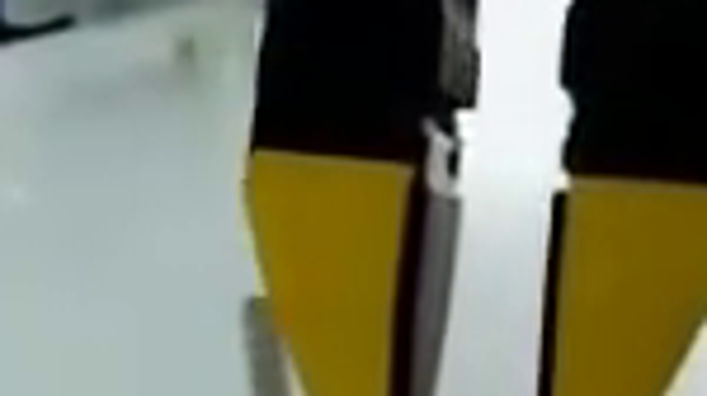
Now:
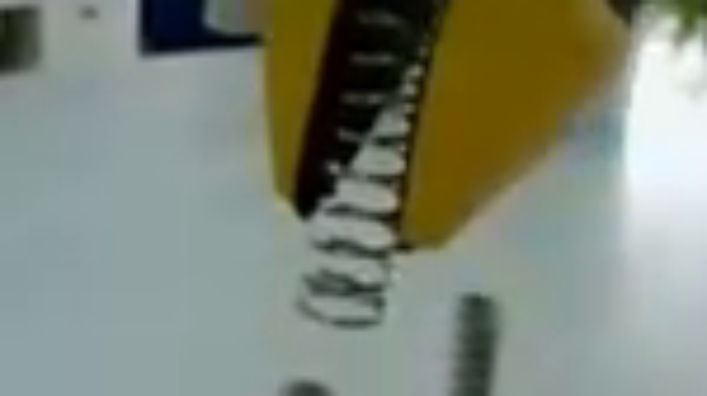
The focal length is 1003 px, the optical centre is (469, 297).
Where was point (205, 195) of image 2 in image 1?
[5, 207]
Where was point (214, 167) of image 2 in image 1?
[14, 173]
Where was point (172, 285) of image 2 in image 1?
out of view
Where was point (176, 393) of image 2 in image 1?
out of view
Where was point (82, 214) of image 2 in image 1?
out of view
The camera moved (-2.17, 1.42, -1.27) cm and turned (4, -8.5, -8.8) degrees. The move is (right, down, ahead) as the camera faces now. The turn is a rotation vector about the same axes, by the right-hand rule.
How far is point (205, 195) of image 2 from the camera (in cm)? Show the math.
Match in image 1: (5, 207)
Lens distortion: too large to triangulate
Depth ~ 64.0 cm
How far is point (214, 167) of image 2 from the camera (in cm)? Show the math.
Match in image 1: (14, 173)
Lens distortion: too large to triangulate
Depth ~ 72.2 cm
